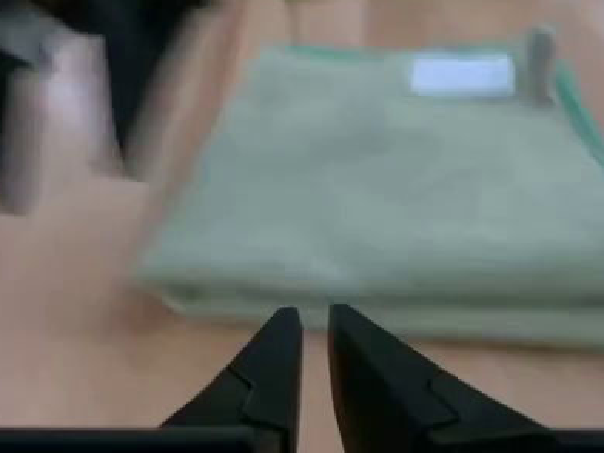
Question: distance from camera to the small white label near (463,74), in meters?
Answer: 0.273 m, roughly.

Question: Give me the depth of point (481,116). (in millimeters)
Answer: Approximately 241 mm.

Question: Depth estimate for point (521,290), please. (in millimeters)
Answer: Point (521,290) sits about 156 mm away.

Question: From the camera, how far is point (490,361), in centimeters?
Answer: Point (490,361) sits about 15.6 cm away.

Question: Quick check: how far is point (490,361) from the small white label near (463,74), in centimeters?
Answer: Roughly 17.1 cm.

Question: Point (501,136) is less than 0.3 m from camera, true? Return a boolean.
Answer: True

